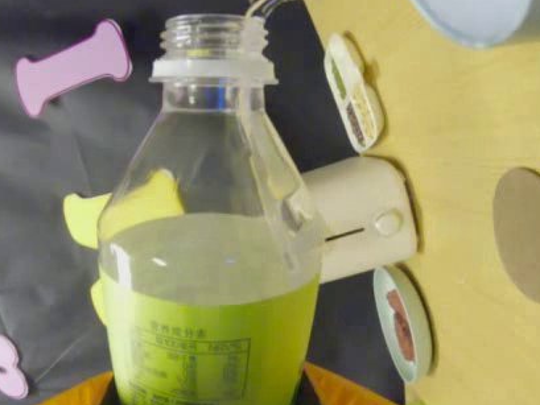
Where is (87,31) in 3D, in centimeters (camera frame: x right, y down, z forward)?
(-39.5, -44.5, 81.5)

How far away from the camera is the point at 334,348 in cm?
83.6

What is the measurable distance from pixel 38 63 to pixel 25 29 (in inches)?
4.65

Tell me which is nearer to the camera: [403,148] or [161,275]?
[161,275]

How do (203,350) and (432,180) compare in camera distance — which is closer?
(203,350)

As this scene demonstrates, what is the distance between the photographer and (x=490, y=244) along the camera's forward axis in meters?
0.348

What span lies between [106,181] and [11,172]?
9.87 inches

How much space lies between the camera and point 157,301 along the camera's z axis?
0.086 meters

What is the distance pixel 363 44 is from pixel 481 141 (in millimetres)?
293

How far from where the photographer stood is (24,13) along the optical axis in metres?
0.801

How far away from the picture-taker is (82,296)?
2.929 feet

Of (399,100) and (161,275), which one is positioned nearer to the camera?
(161,275)

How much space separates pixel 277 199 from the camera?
0.311 ft

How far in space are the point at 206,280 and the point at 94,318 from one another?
947 millimetres

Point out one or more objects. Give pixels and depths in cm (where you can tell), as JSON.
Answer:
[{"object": "clear plastic bottle", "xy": [210, 294]}, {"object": "small oval container", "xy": [353, 91]}, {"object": "round brown coaster", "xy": [535, 235], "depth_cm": 26.3}]

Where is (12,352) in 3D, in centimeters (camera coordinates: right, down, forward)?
(-65.6, 46.2, 89.5)

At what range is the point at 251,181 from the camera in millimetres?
93

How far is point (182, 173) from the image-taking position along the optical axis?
0.090 meters
